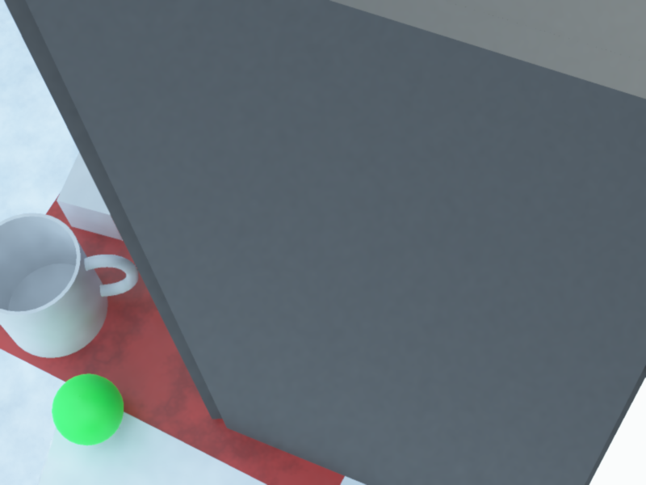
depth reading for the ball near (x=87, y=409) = 94.0 cm.
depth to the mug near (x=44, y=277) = 104.9 cm.
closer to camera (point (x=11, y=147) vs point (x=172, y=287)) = Point (x=172, y=287).
